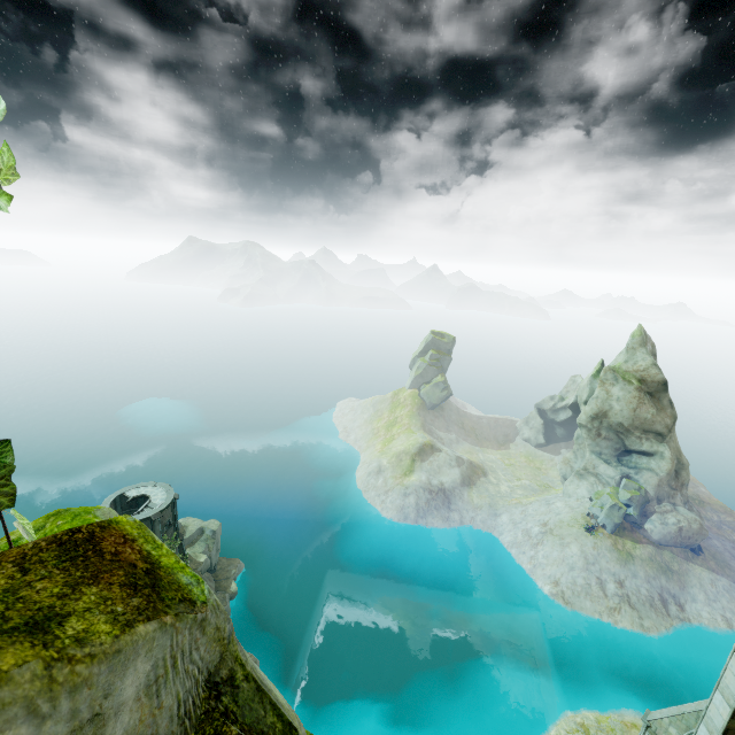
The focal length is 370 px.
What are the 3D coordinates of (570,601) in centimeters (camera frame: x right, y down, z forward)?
(2653, 3058, 4809)

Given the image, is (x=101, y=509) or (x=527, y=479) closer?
(x=101, y=509)

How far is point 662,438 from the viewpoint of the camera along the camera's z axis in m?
57.8

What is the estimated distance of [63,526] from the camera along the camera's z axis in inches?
246

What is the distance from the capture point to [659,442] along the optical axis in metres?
57.4

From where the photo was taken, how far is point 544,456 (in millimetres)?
78188

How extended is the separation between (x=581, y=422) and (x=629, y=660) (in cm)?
3204

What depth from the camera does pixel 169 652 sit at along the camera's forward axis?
102 cm

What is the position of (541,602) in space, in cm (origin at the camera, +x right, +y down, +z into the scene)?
(2318, 3129, 4897)

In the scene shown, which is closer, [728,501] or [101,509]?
[101,509]

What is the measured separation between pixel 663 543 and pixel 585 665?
2073 cm

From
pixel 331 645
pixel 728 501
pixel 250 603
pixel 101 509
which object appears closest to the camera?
pixel 101 509

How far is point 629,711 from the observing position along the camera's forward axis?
3669 cm

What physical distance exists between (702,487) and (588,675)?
49.1m

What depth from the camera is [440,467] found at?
2707 inches

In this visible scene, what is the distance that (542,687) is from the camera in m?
39.3

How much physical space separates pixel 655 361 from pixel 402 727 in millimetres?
59683

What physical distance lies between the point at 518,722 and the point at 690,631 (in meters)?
27.6

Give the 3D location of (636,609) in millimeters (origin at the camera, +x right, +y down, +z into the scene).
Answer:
(34099, 30609, 46531)

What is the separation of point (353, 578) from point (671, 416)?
55.4 metres

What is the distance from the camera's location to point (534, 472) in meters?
74.3

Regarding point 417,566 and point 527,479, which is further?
point 527,479

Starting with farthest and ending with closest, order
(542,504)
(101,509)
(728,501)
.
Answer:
(728,501) > (542,504) > (101,509)
